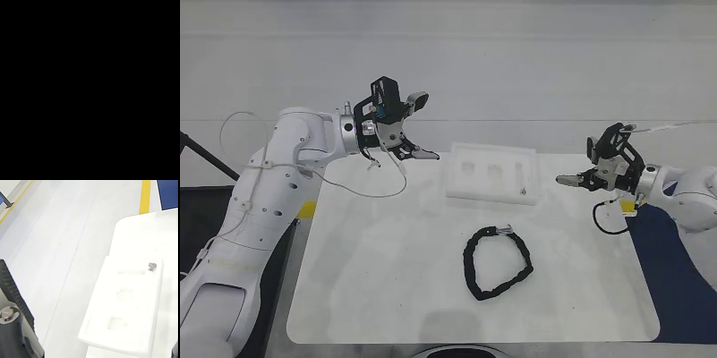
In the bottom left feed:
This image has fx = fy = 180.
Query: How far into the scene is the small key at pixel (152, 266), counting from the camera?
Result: About 55.0 cm from the camera.
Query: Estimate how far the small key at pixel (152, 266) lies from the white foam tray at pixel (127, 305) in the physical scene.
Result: I'd say 14.5 cm.
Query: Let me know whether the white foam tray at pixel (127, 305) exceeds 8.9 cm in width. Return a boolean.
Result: True
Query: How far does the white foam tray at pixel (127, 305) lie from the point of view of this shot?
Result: Around 50.9 cm.
